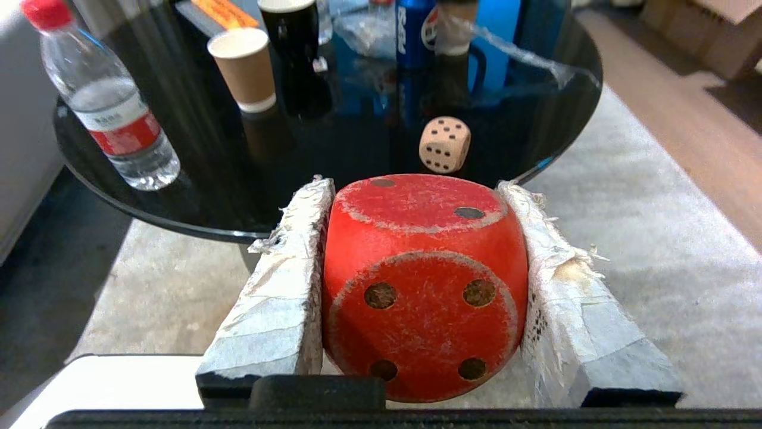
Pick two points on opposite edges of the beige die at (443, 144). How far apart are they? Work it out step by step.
Actual size ~ 5.6 cm
Edges: (421, 137), (467, 152)
Apparent size = sqrt((467 - 421)**2 + (152 - 137)**2) = 48 px
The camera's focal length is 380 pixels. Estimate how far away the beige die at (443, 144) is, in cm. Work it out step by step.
Depth = focal length * actual size / apparent size = 380 * 5.6 / 48 = 44.3 cm
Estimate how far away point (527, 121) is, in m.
0.538
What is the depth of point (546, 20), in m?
0.733
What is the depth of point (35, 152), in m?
0.888
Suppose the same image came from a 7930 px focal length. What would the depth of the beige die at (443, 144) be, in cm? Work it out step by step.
Depth = focal length * actual size / apparent size = 7930 * 5.6 / 48 = 925.2 cm
